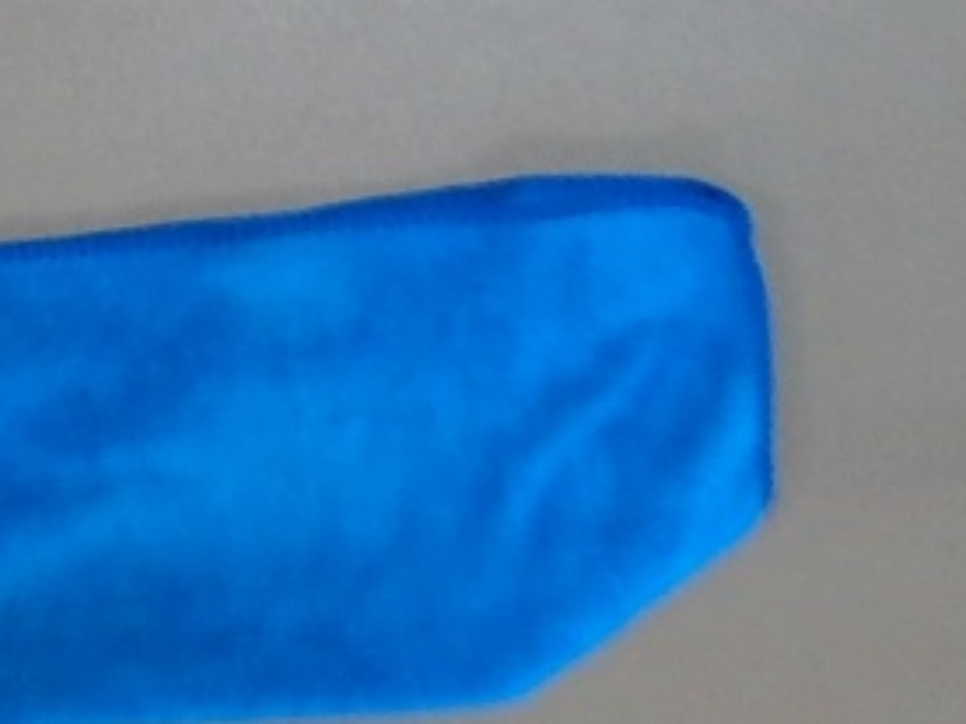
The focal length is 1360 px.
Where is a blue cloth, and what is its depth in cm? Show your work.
Location: (372, 452)
Edges: (197, 222), (212, 722)
Apparent span = sqrt((212 - 197)**2 + (722 - 222)**2) = 500 px
Actual span ~ 15.1 cm
Depth = focal length * actual span / apparent span = 1360 * 15.1 / 500 = 41.1 cm
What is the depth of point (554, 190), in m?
0.370
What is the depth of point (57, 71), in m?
0.365
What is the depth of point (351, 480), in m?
0.393
